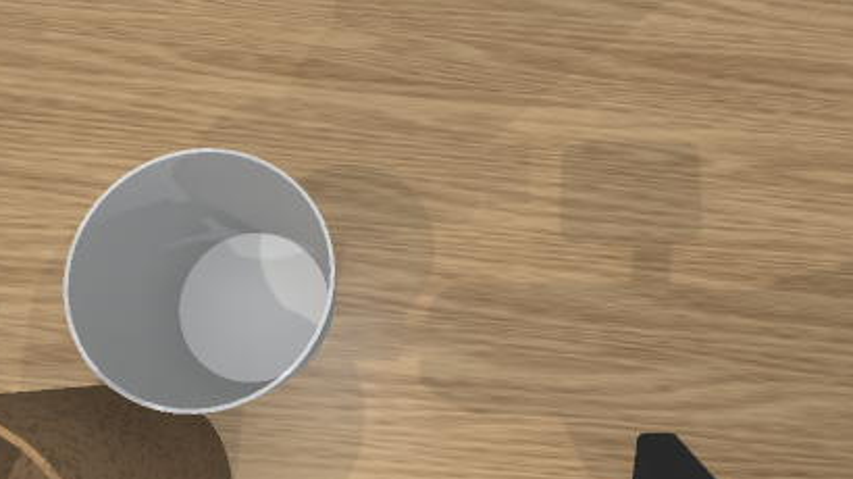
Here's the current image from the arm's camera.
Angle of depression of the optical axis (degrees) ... 75
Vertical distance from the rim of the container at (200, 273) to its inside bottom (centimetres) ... 8.6
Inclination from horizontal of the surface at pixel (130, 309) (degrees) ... 88
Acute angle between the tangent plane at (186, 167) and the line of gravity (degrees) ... 1
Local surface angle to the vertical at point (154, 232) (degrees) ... 2
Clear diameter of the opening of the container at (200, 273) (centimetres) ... 7.1
